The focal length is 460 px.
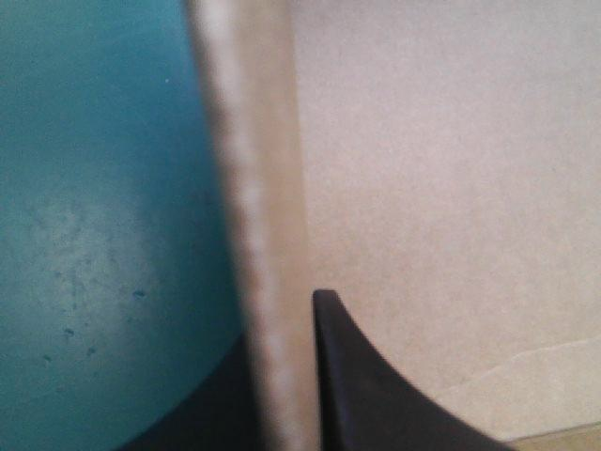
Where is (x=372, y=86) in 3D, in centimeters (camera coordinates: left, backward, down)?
(-2.6, -16.1, -4.0)

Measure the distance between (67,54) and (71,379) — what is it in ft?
0.393

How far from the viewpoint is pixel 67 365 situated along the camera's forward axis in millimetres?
178

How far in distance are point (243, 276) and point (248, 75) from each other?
74 millimetres

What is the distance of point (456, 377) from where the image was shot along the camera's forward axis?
180 millimetres

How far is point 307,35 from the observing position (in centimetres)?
15.9

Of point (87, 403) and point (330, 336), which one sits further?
point (87, 403)

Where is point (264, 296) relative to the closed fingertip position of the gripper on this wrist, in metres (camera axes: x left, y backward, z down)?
(0.014, -0.054, 0.004)

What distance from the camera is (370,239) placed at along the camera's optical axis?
0.560 ft

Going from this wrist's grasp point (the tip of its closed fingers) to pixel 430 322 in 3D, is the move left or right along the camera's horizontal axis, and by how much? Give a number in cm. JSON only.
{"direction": "right", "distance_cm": 4.9}

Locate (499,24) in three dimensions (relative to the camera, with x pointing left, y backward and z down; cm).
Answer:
(-6.8, -15.8, -6.0)

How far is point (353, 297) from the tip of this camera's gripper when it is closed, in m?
0.057

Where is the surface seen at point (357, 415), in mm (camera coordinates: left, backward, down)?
(-8, -66, 30)

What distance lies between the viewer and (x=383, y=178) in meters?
0.167

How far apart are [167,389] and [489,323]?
0.411 ft

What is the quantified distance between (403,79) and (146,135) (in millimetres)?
92

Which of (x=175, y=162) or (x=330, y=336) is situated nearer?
(x=330, y=336)

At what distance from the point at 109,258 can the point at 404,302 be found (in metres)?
0.111

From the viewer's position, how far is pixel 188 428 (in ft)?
0.207

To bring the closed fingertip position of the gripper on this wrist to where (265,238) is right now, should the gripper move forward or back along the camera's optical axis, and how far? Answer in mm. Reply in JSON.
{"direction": "forward", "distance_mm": 53}

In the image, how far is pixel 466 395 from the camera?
181mm

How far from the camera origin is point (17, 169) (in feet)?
0.548

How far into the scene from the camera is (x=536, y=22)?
0.158 meters

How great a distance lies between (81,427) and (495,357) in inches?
6.36
